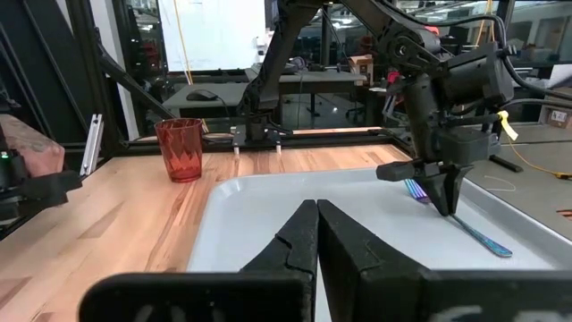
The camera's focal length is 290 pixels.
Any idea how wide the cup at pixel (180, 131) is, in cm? Around 7.1 centimetres, I'd say.
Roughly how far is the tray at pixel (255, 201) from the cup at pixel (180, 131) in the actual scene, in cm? My estimate is 18.7 centimetres.
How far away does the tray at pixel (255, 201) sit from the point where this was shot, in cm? Roughly 48.8 centimetres from the viewpoint.
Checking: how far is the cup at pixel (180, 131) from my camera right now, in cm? The cup at pixel (180, 131) sits about 52.0 centimetres away.
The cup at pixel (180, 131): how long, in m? Roughly 0.123 metres.
